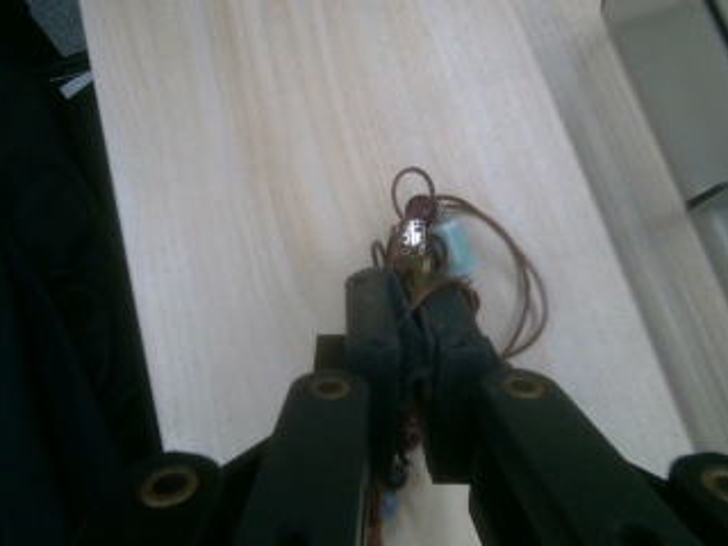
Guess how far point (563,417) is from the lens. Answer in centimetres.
about 6.6 cm
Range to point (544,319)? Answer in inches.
about 5.4 in
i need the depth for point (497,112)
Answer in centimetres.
about 14.7 cm
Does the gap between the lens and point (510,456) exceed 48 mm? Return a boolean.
true
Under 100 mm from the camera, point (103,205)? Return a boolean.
false
